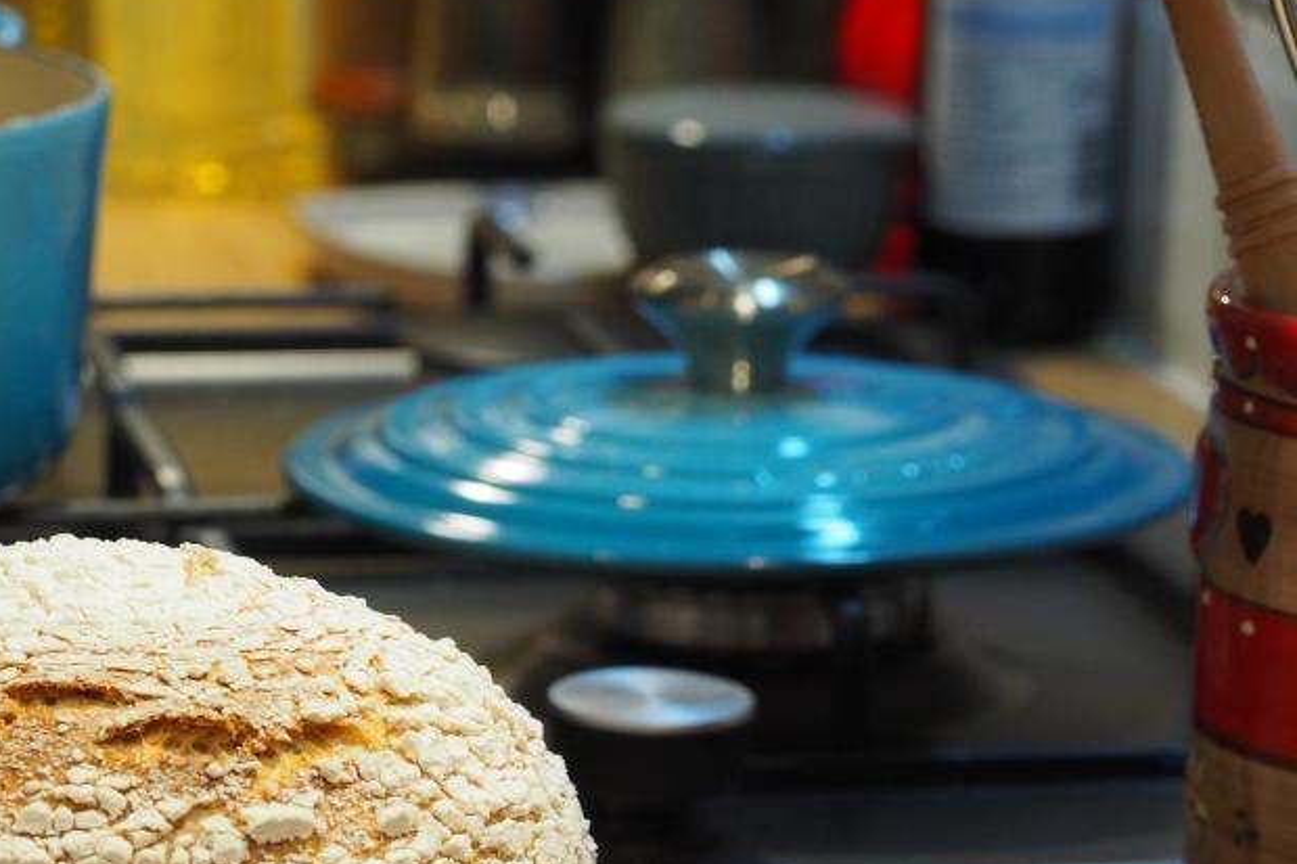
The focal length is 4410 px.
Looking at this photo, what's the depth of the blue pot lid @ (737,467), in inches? 46.7 in
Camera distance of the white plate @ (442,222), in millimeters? 1751 mm
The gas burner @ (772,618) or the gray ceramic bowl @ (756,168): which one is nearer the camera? The gas burner
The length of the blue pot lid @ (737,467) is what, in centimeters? 24.3 cm
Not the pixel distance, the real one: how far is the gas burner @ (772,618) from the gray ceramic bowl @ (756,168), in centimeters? 37.7 cm
